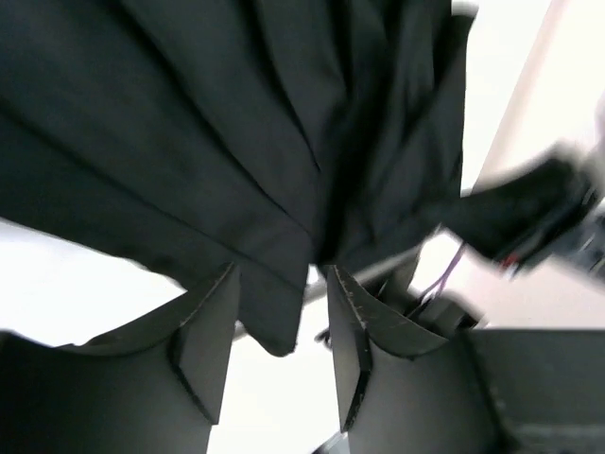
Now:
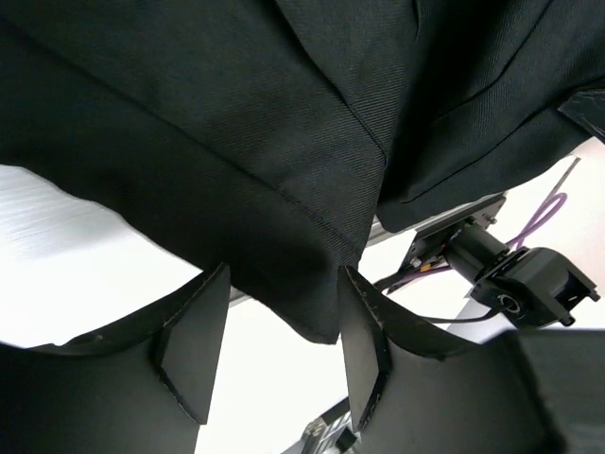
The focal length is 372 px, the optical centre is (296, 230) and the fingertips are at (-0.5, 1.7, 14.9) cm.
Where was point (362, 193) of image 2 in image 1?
[301, 259]
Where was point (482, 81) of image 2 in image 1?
[367, 190]
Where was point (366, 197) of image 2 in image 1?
[303, 261]
